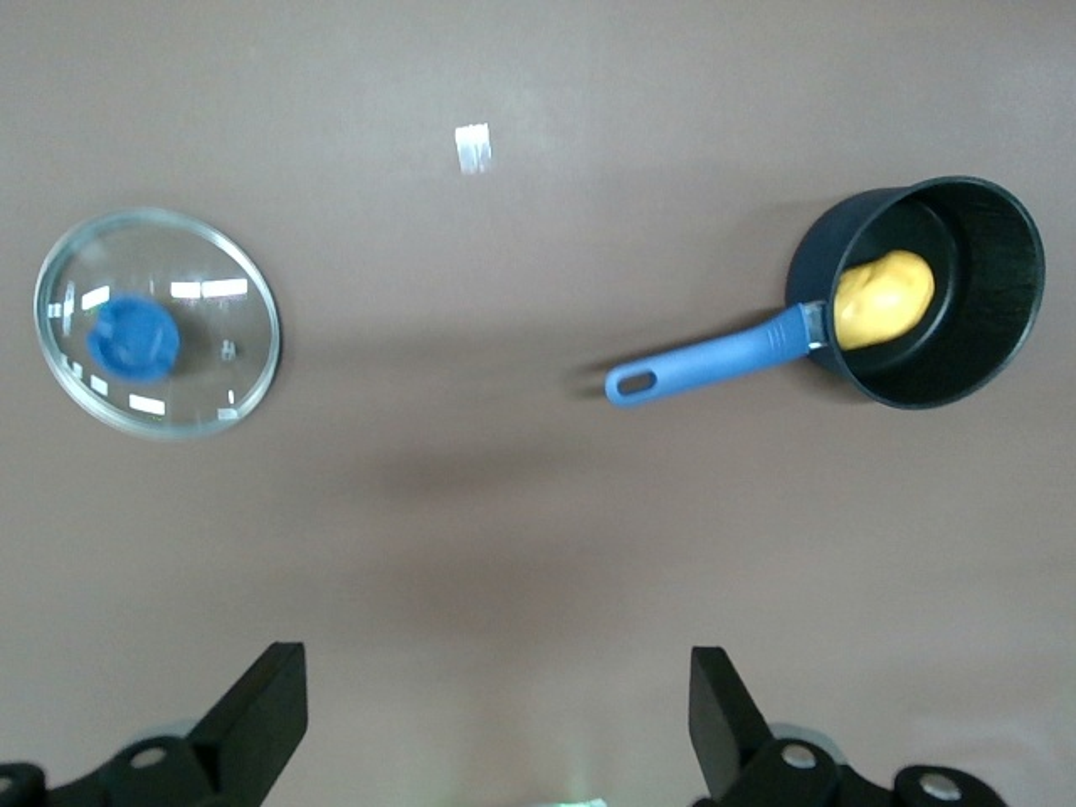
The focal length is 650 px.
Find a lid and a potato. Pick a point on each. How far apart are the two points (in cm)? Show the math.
Lid: pixel (202, 362), depth ≈ 50.4 cm
Potato: pixel (883, 301), depth ≈ 50.2 cm
Difference in the image plane ≈ 53.1 cm
Depth difference = 50.4 - 50.2 = 0.2 cm
Distance = √(difference in the image plane² + depth difference²) = √(53.1² + 0.2²) = 53.1 cm
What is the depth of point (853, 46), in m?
0.496
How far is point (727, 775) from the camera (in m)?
0.118
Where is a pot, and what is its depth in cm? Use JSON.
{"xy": [984, 328], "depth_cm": 53.4}
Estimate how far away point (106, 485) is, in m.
0.522
